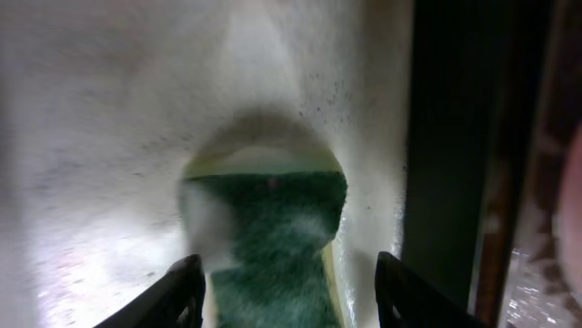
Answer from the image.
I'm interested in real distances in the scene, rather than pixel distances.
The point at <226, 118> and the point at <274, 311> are 72 mm apart.
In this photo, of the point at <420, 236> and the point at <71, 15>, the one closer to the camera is the point at <71, 15>.
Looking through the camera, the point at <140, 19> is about 107 mm away.
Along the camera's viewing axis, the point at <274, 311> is 100 mm out.
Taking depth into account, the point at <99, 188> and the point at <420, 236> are 135 mm apart.
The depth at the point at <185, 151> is 116 mm.
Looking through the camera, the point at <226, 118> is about 115 mm away.
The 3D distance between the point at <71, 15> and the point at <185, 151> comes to 62 mm.
